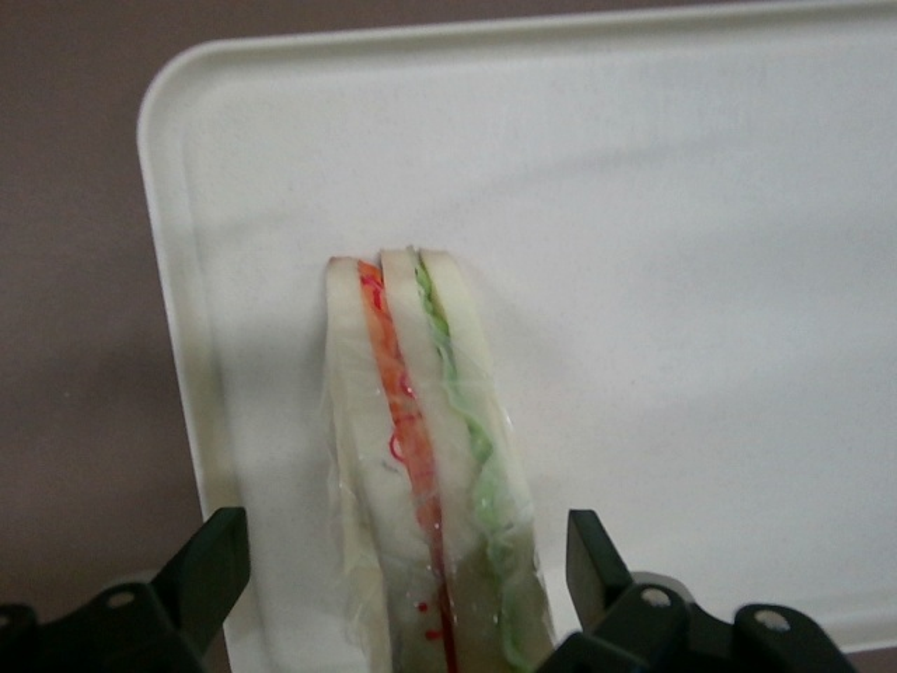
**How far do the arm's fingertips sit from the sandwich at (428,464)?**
About 0.023 m.

